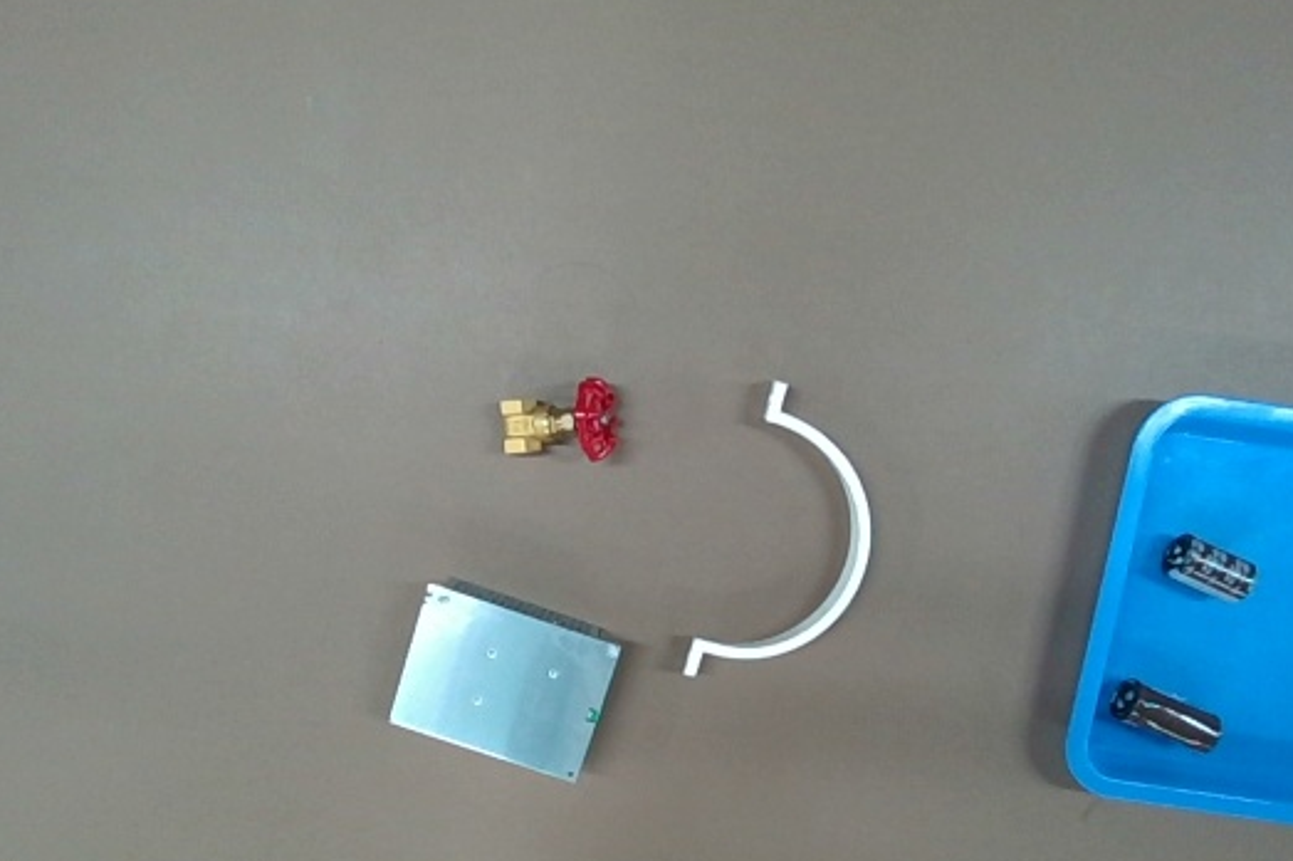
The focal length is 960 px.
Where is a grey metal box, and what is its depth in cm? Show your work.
Location: (505, 679)
Opposite edges: (411, 647), (601, 709)
Size in the image = √((601 − 411)² + (709 − 647)²) = 200 px
Real size ≈ 12.9 cm
Depth = focal length × real size ÷ size in the image = 960 × 12.9 ÷ 200 = 61.9 cm
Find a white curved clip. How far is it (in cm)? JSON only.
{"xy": [856, 560], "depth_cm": 61.3}
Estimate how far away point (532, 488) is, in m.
0.638
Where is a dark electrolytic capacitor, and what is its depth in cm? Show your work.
Location: (1138, 703)
Opposite edges: (1116, 695), (1218, 740)
Size in the image = √((1218 − 1116)² + (740 − 695)²) = 111 px
Real size ≈ 6.9 cm
Depth = focal length × real size ÷ size in the image = 960 × 6.9 ÷ 111 = 59.7 cm
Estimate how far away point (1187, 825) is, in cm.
65.9
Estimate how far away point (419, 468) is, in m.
0.639
